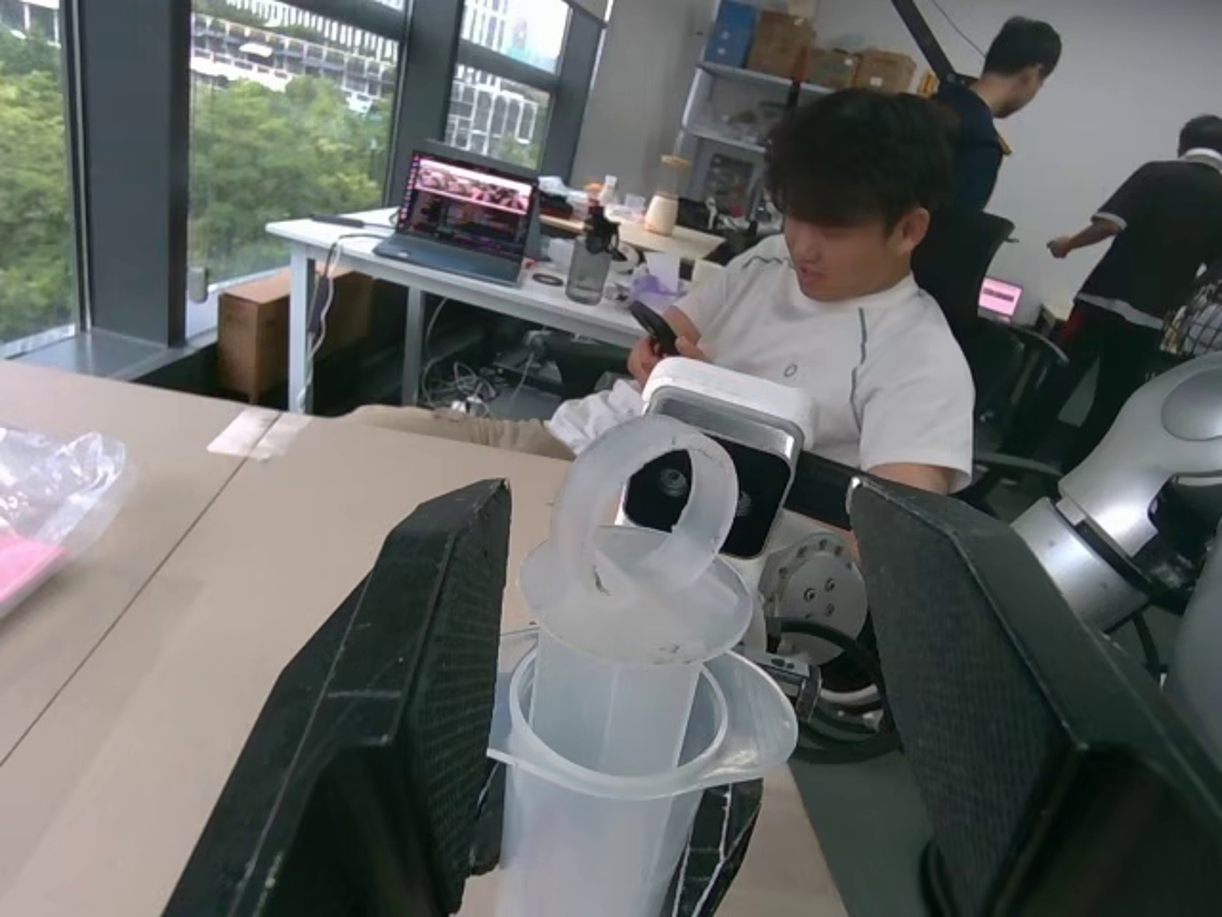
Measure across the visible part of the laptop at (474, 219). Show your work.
Real size: about 26.2 cm
Edge pixels: (403, 203), (528, 232)
Size in pixels = sqrt((528 - 403)^2 + (232 - 203)^2) = 128 px
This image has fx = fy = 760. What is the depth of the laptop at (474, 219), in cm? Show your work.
Depth = focal length * real size / size in pixels = 760 * 26.2 / 128 = 155.6 cm
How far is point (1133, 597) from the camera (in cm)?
31.6
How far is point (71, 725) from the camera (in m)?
0.34
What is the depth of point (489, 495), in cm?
9.3
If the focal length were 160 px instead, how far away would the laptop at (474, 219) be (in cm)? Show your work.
Depth = focal length * real size / size in pixels = 160 * 26.2 / 128 = 32.8 cm
